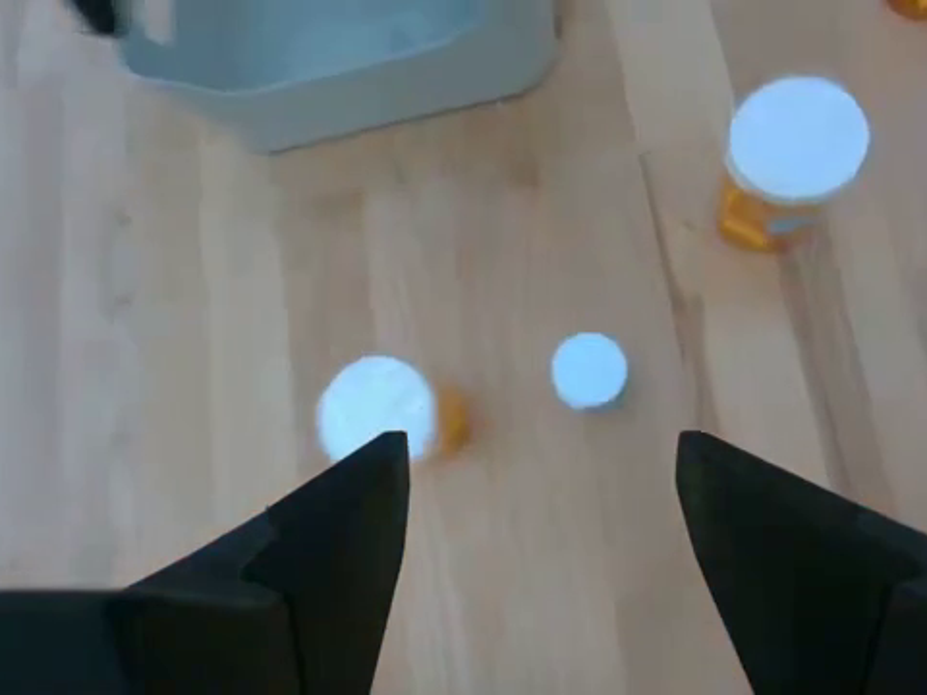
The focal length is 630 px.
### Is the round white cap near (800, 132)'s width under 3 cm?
No.

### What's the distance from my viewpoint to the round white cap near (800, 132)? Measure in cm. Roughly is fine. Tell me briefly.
21 cm.

